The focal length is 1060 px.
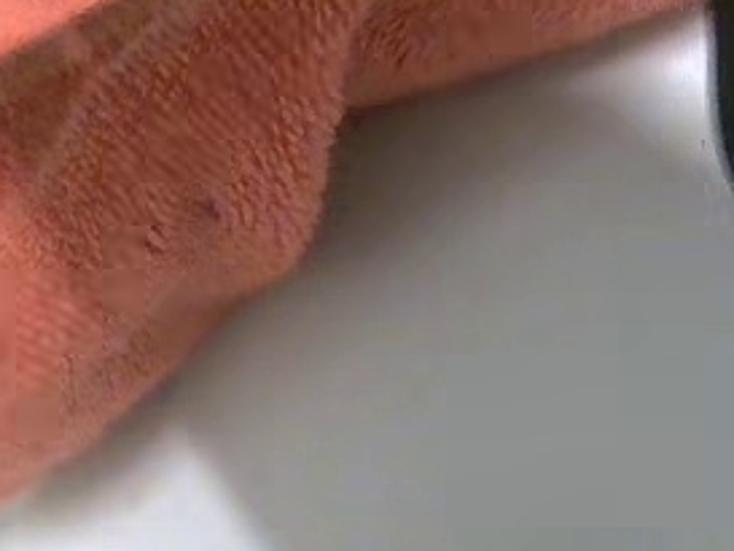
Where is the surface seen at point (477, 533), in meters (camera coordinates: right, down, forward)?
(0.013, 0.031, 0.135)

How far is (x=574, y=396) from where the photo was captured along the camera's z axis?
0.138 m

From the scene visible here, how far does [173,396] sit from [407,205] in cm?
4.8

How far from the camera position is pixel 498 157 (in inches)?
6.40

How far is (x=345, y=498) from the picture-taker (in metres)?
0.146

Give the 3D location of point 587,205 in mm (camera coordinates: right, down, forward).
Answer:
(31, -10, 151)

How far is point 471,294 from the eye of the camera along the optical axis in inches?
6.01

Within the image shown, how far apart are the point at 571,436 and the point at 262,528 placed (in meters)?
0.044

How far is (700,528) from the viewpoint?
12.5 centimetres

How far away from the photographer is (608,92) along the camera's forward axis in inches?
6.30

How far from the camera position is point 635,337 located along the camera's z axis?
0.139m

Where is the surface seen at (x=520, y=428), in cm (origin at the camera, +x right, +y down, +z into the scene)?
(1.9, 1.9, 13.9)

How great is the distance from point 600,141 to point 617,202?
0.011 metres

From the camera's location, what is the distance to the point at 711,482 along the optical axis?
0.127 metres

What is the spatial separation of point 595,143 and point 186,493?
0.079m

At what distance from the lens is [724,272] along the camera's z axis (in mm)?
139
